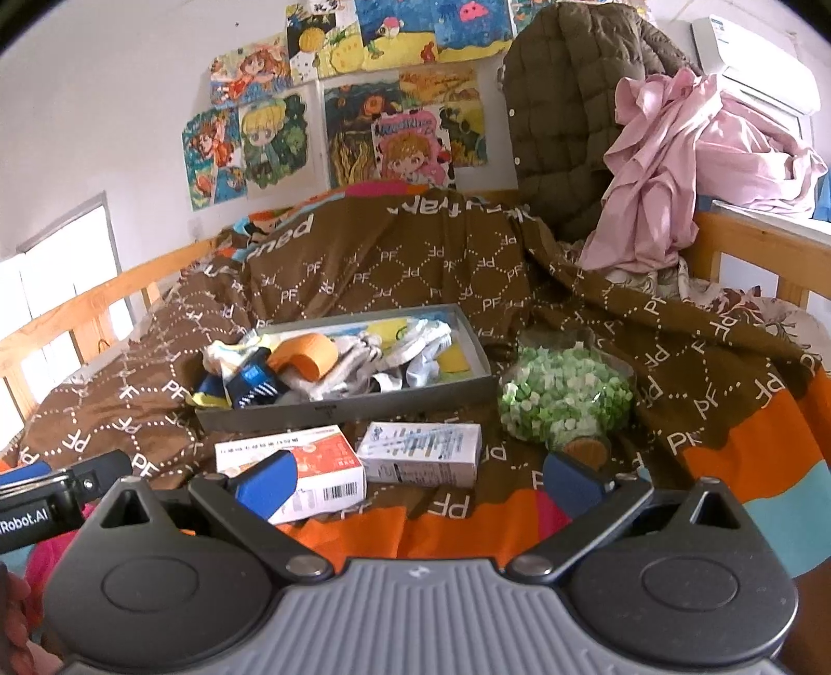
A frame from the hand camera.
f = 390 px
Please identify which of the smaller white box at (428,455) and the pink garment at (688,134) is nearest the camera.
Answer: smaller white box
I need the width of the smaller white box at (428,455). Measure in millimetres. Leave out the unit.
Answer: 61
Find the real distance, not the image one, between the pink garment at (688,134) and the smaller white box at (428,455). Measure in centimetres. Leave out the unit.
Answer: 63.8
